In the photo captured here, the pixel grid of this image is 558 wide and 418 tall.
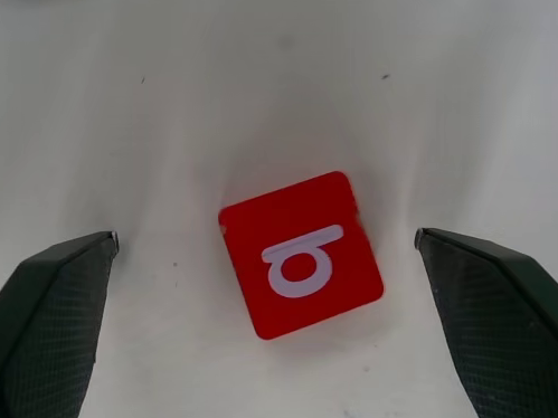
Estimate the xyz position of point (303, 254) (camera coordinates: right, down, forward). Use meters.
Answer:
(0.005, 0.010, 0.097)

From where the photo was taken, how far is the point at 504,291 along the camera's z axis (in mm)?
73

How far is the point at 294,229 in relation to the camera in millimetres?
97

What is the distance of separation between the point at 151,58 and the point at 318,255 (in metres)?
0.061

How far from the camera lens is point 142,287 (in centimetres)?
10.5

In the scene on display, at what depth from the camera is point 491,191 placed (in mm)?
117

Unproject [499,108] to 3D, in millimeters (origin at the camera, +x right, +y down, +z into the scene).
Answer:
(56, -26, 117)

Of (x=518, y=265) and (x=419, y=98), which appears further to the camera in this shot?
(x=419, y=98)

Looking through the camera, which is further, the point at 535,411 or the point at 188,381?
the point at 188,381

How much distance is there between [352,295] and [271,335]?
0.066 feet

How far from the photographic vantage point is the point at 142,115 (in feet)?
0.342

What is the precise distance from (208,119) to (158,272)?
39 mm

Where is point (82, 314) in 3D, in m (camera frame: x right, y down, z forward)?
(-0.036, 0.020, 0.079)

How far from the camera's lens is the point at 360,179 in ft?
0.375

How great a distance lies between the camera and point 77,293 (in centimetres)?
7.7

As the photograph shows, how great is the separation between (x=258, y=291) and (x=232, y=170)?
31 millimetres

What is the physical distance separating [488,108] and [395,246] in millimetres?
43

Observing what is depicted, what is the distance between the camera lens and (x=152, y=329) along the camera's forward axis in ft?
0.342

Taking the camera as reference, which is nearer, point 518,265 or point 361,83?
point 518,265

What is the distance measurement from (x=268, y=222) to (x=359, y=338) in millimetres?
41

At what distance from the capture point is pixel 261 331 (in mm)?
96
